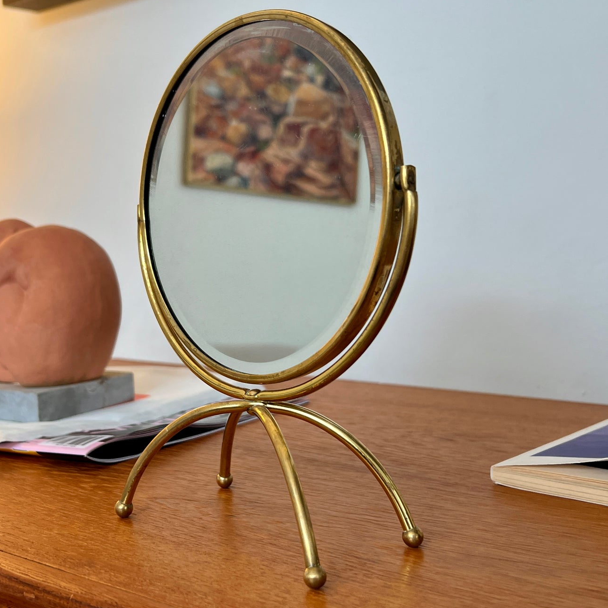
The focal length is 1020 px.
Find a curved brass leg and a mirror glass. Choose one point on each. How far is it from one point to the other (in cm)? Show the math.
Curved brass leg: at (295, 496), depth ≈ 50.9 cm
Mirror glass: at (263, 196), depth ≈ 54.1 cm
Difference in the image plane ≈ 15.4 cm
Depth difference = 54.1 - 50.9 = 3.2 cm
Straight-line distance = √(difference in the image plane² + depth difference²) = √(15.4² + 3.2²) = 15.7 cm
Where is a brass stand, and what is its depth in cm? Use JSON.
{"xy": [284, 460], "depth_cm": 52.3}
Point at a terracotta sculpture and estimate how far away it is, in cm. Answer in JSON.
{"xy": [43, 303], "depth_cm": 76.1}
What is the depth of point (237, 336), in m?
0.546
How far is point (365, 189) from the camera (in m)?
0.499
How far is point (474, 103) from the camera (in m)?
1.058
